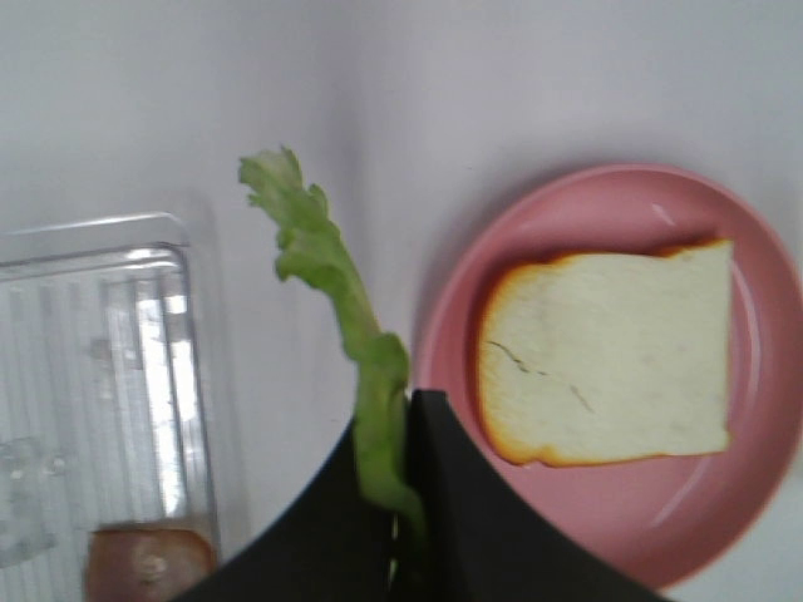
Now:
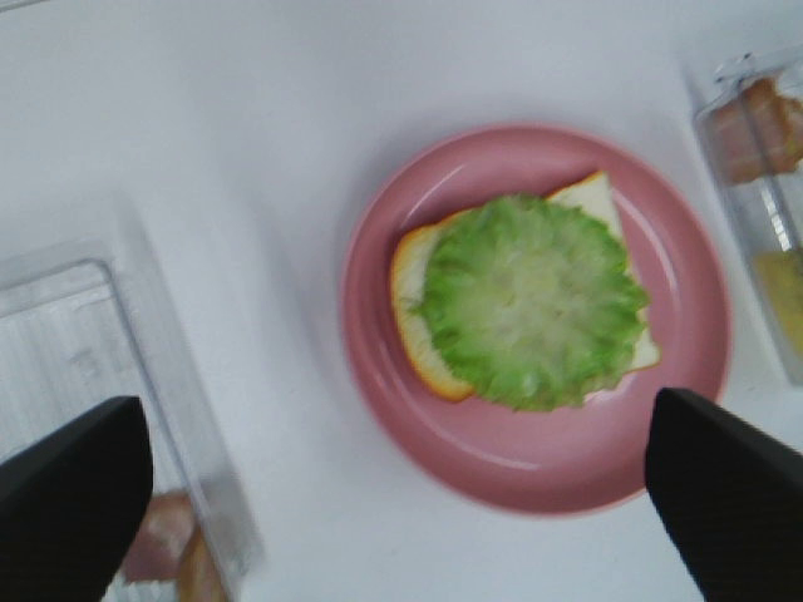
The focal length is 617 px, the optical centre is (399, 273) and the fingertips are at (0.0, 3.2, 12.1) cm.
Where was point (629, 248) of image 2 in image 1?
[730, 329]
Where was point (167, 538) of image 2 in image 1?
[157, 578]
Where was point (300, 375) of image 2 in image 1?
[351, 402]
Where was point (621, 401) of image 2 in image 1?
[675, 481]
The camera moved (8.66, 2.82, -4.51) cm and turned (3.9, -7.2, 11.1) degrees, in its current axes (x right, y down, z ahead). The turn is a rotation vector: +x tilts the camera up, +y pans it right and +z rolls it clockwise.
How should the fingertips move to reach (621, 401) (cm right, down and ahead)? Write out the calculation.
In image 1: (675, 481)
Lens distortion: small
Without the rotation = (675, 481) rotated by (-3.9, 7.2, -11.1) degrees = (826, 475)
Parallax in x = 826 − 621 = 205 px
Pixels from centre = 826 − 399 = 427 px
Depth = (focal length × move right − pixels from centre × move ahead) ÷ parallax = (617 × 8.66 − 427 × (-4.51)) ÷ 205 = (5343.22 − (-1925.77)) ÷ 205 = 7268.99 ÷ 205 = 35.5 cm
Right of the camera = (x − centre x) × depth ÷ focal length = (621 − 399) × 35.5 ÷ 617 = 12.8 cm
Down from the camera = (y − centre y) × depth ÷ focal length = (401 − 273) × 35.5 ÷ 617 = 7.4 cm
From the fingertips = (right, down, depth) − fingertips = (12.8, 7.4, 35.5) − (0.0, 3.2, 12.1) = (12.8, 4.2, 23.4) cm
Between the fingers? no
